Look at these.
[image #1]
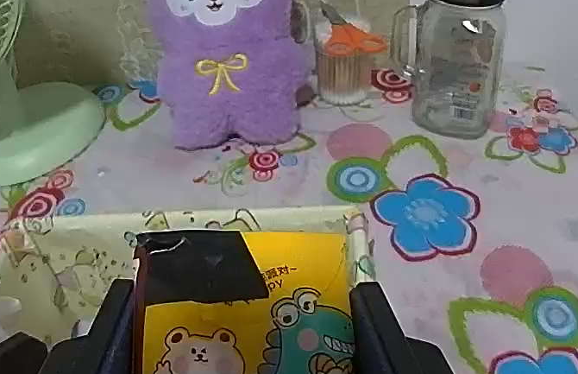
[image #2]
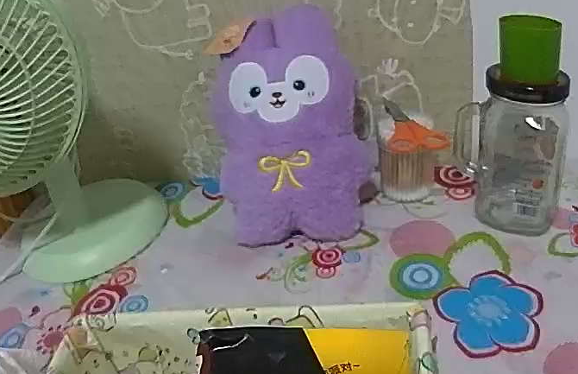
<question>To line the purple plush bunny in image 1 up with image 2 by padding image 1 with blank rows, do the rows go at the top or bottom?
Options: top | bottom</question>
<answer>top</answer>
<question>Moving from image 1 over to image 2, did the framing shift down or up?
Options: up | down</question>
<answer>up</answer>
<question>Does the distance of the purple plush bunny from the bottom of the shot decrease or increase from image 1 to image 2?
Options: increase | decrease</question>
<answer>decrease</answer>
